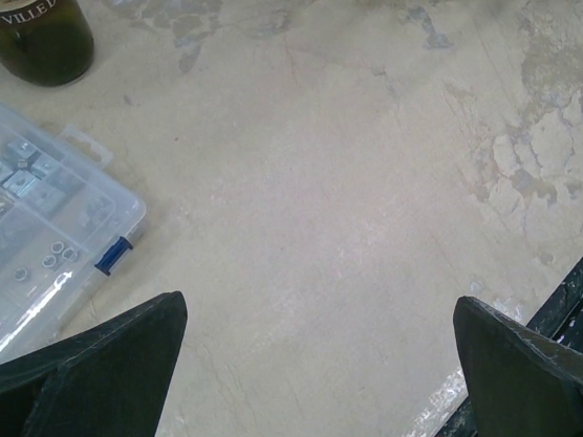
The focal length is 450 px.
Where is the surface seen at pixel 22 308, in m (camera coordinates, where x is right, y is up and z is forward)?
(-0.182, -0.062, 0.326)

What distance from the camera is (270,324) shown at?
348 millimetres

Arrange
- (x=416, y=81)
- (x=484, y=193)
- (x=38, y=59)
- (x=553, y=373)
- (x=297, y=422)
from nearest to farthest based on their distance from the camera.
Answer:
(x=553, y=373)
(x=297, y=422)
(x=38, y=59)
(x=484, y=193)
(x=416, y=81)

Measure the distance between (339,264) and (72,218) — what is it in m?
0.196

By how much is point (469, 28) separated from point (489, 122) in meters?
0.112

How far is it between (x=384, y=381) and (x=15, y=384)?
11.89 inches

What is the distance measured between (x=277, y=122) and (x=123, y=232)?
163mm

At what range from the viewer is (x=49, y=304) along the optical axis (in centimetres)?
31.1

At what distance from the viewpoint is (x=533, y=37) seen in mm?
466

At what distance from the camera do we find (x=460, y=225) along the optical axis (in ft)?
1.269

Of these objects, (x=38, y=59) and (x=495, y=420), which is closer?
(x=495, y=420)

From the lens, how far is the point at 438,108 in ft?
1.396

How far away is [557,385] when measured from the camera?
2.86 inches

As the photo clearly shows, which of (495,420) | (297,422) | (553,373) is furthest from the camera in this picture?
(297,422)

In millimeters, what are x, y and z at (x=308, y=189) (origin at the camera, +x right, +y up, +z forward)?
(16, 25, 388)

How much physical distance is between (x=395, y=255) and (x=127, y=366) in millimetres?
291

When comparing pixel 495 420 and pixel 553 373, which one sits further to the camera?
pixel 495 420

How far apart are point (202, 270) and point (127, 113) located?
15.2 cm

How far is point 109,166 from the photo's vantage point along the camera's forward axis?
0.382 meters

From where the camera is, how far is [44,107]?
0.395m

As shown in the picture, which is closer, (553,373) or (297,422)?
(553,373)

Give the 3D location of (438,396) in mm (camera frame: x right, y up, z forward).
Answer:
(115, -139, 338)

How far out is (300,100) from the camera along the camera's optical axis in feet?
1.367
